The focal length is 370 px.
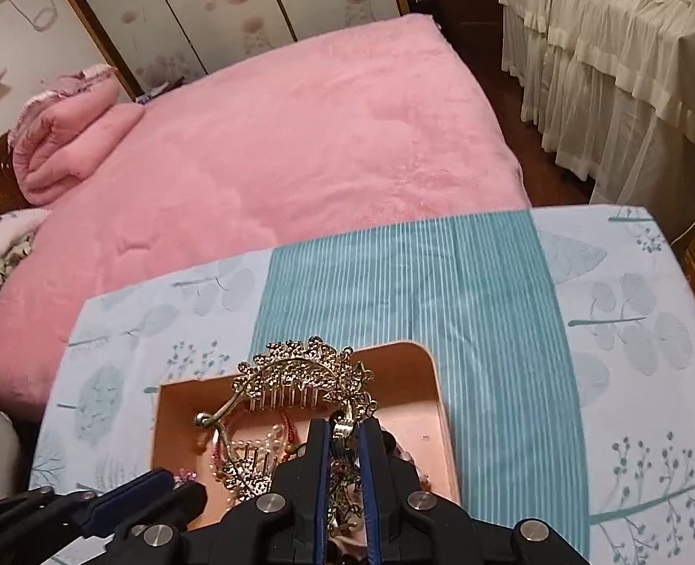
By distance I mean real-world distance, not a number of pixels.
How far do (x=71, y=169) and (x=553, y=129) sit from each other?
6.607ft

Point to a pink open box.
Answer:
(434, 397)

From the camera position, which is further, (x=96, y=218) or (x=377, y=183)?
(x=96, y=218)

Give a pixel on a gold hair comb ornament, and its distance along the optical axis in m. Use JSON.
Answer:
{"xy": [302, 377], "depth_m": 0.137}

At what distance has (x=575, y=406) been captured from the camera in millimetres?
181

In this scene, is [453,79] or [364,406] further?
[453,79]

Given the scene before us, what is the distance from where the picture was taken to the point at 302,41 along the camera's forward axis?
4.844ft

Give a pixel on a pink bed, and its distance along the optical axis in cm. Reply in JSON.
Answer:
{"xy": [266, 159], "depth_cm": 72.9}

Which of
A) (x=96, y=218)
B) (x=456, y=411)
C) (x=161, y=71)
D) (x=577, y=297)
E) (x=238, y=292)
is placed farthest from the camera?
(x=161, y=71)

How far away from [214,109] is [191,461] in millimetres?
1223

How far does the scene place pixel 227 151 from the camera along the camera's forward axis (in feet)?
2.709

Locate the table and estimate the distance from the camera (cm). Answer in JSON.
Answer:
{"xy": [622, 351], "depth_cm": 19.1}

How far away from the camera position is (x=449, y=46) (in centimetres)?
98.6

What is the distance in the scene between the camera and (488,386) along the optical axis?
0.677ft

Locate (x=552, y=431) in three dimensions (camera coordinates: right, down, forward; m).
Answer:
(0.122, 0.083, 0.177)

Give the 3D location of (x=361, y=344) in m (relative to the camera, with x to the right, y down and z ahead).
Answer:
(0.010, 0.043, 0.249)

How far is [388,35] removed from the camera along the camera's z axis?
46.48 inches

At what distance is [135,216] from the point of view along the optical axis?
0.789 m

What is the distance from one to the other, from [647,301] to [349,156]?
21.16 inches

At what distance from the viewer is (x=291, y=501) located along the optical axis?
2.97 inches

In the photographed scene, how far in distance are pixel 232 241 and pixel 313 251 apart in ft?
1.029
